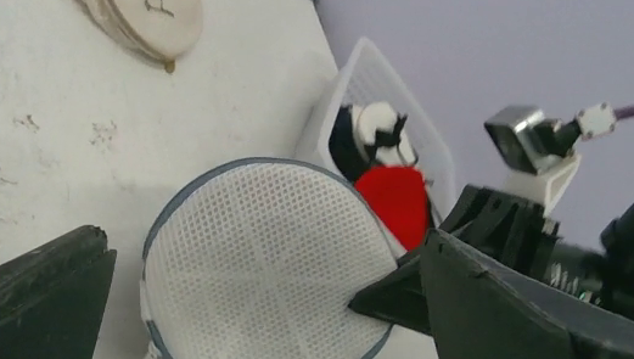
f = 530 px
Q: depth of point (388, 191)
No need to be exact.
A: It's roughly 66cm from the lens.
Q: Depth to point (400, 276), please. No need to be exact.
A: About 34cm from the camera.
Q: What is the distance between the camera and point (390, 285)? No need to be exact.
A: Roughly 34cm from the viewpoint.
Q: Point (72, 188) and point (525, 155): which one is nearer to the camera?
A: Point (525, 155), by the look of it.
